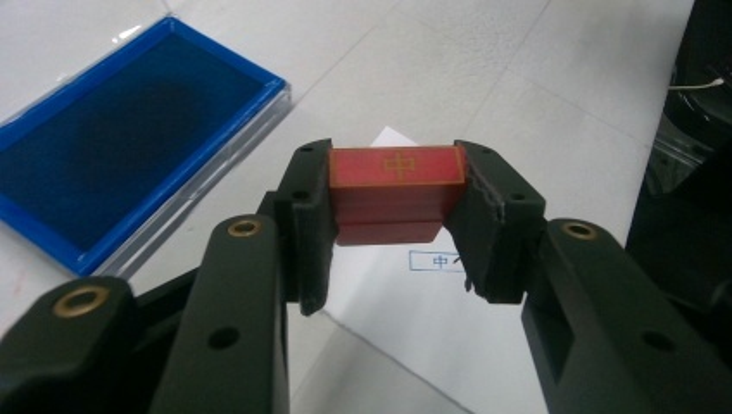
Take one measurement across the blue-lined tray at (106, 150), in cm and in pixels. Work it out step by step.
Real size ≈ 13.1 cm
Edge pixels: (25, 236), (220, 45)
Size in the image = √((220 - 25)² + (236 - 45)²) = 273 px
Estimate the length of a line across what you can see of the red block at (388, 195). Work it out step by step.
Real size ≈ 3.1 cm
Edge pixels: (332, 197), (461, 193)
Size in the image = √((461 - 332)² + (197 - 193)²) = 129 px
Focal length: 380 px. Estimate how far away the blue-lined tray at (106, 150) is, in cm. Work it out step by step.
Depth = focal length × real size / size in the image = 380 × 13.1 / 273 = 18.2 cm
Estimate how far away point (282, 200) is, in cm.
7.6
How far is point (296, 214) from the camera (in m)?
0.07
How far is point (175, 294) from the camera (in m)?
0.07
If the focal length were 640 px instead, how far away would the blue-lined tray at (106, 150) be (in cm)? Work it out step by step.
Depth = focal length × real size / size in the image = 640 × 13.1 / 273 = 30.7 cm
